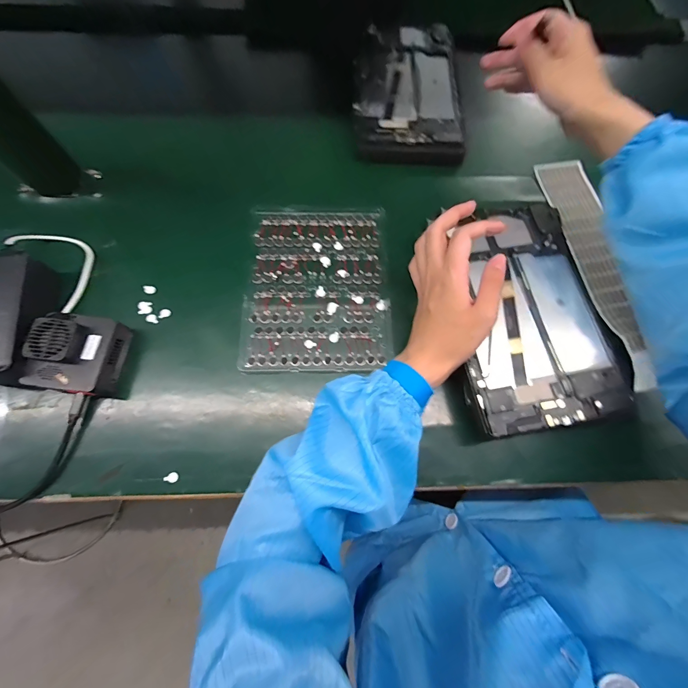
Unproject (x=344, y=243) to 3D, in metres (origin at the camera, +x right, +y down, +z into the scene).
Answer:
(0.001, -0.125, 0.403)

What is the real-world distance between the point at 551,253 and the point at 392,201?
228 mm

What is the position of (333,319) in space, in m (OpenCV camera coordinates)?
(-0.012, -0.028, 0.372)

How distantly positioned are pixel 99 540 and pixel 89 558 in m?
0.05

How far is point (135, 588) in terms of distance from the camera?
3.207 ft

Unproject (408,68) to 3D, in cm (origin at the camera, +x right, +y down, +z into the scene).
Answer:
(9.5, -40.6, 47.9)

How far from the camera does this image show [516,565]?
0.30 meters

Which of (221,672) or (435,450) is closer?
(221,672)

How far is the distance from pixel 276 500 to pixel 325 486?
0.155 feet

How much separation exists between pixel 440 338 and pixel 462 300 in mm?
38

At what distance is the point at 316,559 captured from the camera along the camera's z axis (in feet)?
0.91

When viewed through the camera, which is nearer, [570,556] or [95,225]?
[570,556]

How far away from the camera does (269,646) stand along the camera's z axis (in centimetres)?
20.0

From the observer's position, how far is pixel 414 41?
0.50 metres

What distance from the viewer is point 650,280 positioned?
0.31 m

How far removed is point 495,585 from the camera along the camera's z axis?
29.2 centimetres

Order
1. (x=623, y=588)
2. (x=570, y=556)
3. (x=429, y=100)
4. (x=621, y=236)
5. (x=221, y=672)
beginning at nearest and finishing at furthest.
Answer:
(x=221, y=672) → (x=623, y=588) → (x=570, y=556) → (x=621, y=236) → (x=429, y=100)

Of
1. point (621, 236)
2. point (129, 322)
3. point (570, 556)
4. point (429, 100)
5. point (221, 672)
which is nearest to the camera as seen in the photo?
point (221, 672)

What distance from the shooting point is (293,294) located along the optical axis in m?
0.38

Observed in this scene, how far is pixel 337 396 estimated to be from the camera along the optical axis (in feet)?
0.94

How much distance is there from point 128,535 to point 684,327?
1335 millimetres

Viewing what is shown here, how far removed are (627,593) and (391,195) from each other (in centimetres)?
48.3

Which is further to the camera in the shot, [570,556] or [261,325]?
[261,325]
